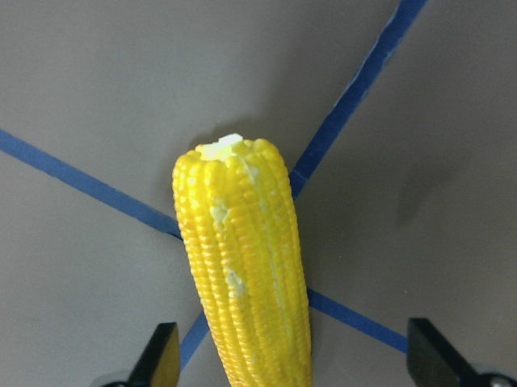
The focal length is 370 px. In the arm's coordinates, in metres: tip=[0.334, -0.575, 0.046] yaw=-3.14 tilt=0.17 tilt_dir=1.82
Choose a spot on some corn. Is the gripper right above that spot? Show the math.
Corn: at (234, 205)
Spot straight below the gripper: (287, 318)
Error right in the image ≈ -0.022 m
Error up in the image ≈ 0.055 m
Image right, in the arm's axes = (cos(yaw), sin(yaw)) = (cos(-3.14), sin(-3.14)) = (-1.000, -0.002)
Image up, in the arm's axes = (-sin(yaw), cos(yaw)) = (0.002, -1.000)
Move = error right × image right + error up × image up = -0.022 × (-1.000, -0.002) + 0.055 × (0.002, -1.000) = (0.022, -0.055) m
New position = tip + move = (0.334, -0.575) + (0.022, -0.055) = (0.356, -0.630) m
Distance to move = √(0.022² + (-0.055)²) = 0.059 m
Lined up (within 0.02 m)? 0.059 ≥ 0.02, so no
